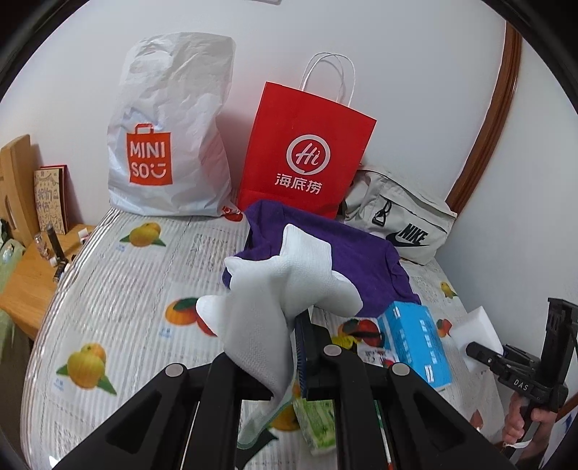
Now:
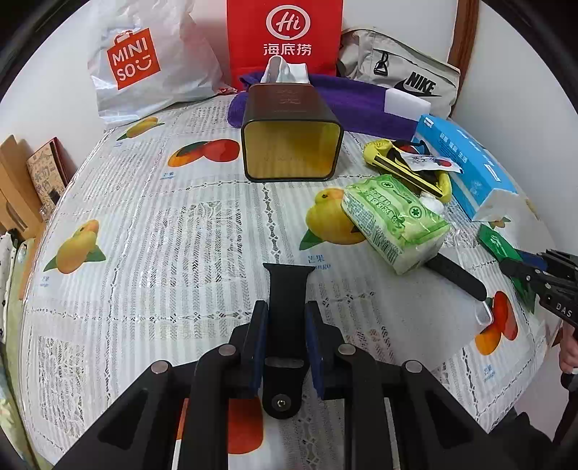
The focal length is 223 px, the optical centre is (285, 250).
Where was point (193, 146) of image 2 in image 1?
[188, 302]
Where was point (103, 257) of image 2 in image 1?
[114, 392]
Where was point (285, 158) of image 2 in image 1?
hidden
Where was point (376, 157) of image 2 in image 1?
hidden
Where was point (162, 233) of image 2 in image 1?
hidden
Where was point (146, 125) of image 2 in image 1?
[149, 234]
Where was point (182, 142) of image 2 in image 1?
[179, 290]
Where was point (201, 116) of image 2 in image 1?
[199, 251]
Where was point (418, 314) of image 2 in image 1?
out of view
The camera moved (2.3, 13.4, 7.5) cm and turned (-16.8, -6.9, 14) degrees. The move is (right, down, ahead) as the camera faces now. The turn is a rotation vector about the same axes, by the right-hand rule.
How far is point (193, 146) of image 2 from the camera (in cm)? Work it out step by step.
Same point in image 1: (188, 302)
Lens distortion: too large to triangulate
Depth by eye ≈ 22.8 cm
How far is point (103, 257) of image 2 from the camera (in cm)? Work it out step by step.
Same point in image 1: (114, 392)
Lens distortion: too large to triangulate
Depth by eye ≈ 14.0 cm
